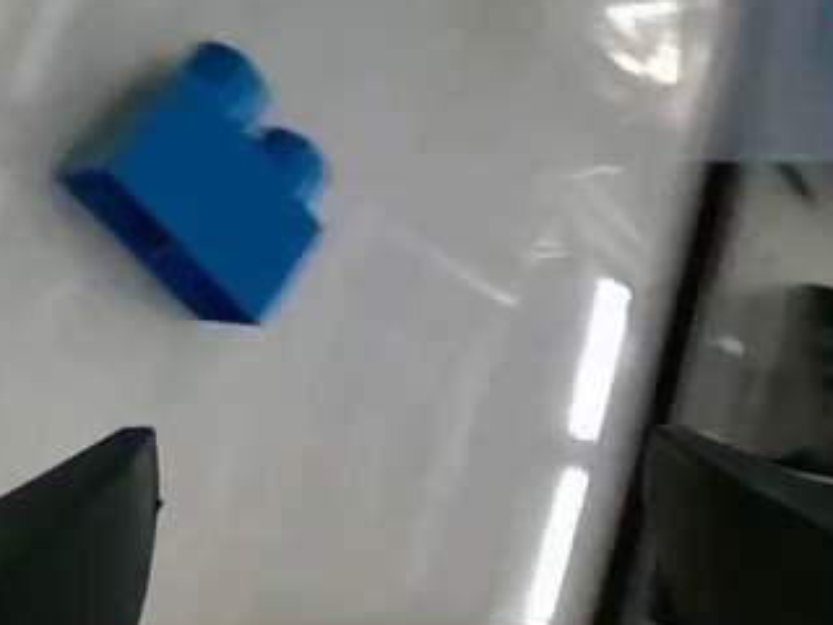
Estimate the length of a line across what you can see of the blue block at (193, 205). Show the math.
Actual span ≈ 5.8 cm
Endpoints: (139, 259), (274, 126)
Span in the image = √((274 - 139)² + (259 - 126)²) = 190 px
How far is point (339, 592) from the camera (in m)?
0.315
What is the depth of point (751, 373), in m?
2.517
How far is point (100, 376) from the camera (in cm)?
24.4
